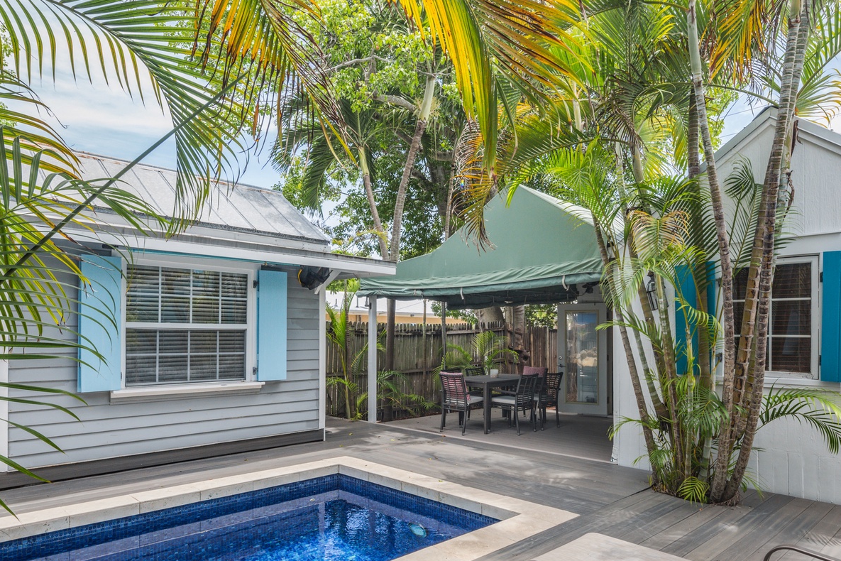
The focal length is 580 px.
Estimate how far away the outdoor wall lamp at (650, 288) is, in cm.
560.4
